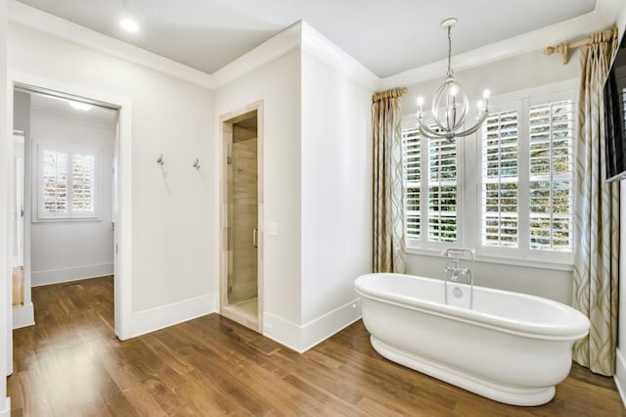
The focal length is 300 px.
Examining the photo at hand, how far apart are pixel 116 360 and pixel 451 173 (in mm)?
3618

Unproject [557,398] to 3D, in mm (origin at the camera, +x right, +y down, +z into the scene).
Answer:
(1679, 1309, 2053)

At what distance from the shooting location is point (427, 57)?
313cm

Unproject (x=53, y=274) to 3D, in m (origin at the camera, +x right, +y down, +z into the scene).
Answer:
(-4.25, 1.08, 4.88)

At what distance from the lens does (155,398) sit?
2035mm

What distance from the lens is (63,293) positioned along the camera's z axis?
4.38 meters

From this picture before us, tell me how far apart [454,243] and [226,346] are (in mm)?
2542

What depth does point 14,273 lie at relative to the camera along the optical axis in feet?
10.8

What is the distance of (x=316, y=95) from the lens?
9.44 ft

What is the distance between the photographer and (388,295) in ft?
7.96

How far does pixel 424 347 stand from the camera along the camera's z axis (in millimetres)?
2295

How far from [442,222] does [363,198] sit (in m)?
0.92

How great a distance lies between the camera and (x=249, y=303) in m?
3.88

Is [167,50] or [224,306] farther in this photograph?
[224,306]

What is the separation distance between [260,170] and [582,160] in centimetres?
282

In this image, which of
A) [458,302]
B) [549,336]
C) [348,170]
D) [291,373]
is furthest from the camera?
[348,170]

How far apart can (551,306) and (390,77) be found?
282 centimetres

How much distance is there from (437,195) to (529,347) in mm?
1747

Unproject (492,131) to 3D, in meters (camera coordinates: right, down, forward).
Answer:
(1.78, -0.76, 2.96)

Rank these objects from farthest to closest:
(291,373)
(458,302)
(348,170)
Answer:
(348,170) > (458,302) > (291,373)

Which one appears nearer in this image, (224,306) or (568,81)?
(568,81)

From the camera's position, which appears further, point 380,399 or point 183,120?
point 183,120

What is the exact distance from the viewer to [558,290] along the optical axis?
105 inches
